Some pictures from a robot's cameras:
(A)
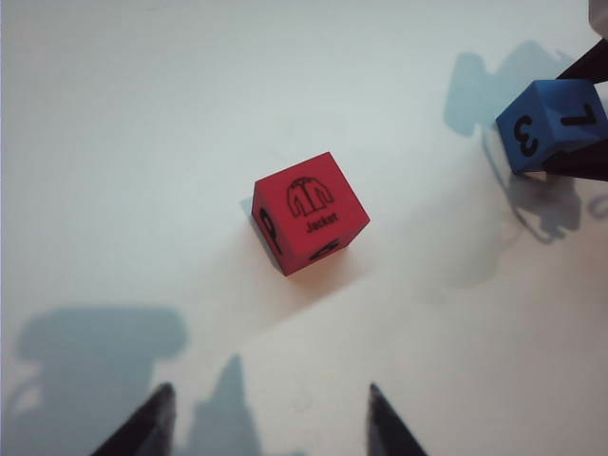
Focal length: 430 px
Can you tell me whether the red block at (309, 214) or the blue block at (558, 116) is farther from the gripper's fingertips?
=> blue block
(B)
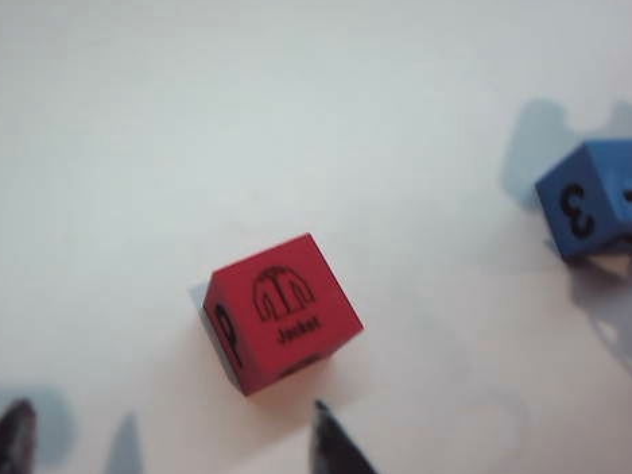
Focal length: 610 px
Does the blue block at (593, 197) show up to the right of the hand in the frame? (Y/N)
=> Y
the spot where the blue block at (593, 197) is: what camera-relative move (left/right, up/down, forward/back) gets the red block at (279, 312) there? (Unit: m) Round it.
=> right 0.17, then up 0.05, then forward 0.06
